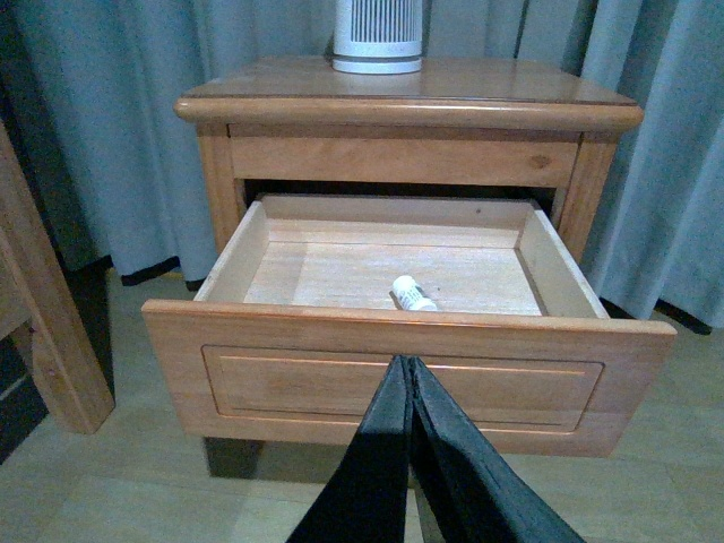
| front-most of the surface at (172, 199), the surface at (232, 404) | The surface at (232, 404) |
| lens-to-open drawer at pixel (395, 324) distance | 31 cm |
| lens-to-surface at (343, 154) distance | 51 cm |
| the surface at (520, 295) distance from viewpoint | 50 cm |
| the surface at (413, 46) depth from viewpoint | 62 cm |
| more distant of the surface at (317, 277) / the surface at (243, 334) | The surface at (317, 277) |
